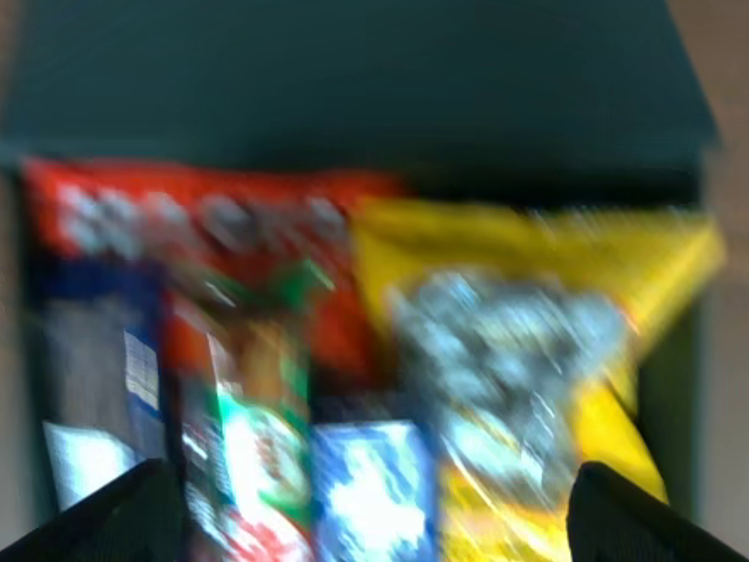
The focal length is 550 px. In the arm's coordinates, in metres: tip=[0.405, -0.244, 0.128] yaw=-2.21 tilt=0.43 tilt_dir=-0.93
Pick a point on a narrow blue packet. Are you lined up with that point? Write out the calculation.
Narrow blue packet: pixel (374, 477)
Going straight down, the gripper lands at: (336, 401)
Gap right in the image ~ 0.009 m
Gap up in the image ~ -0.019 m
Image right, in the arm's axes = (cos(yaw), sin(yaw)) = (cos(-2.21), sin(-2.21)) = (-0.597, -0.803)
Image up, in the arm's axes = (-sin(yaw), cos(yaw)) = (0.803, -0.597)
Move = gap right * image right + gap up * image up = 0.009 * (-0.597, -0.803) + (-0.019) * (0.803, -0.597) = (-0.021, 0.004) m
Goal = tip + move = (0.405, -0.244) + (-0.021, 0.004) = (0.384, -0.240) m
Length of the move = sqrt((-0.021)**2 + 0.004**2) = 0.021 m
Lined up (within 0.02 m)? 0.021 >= 0.02, so no
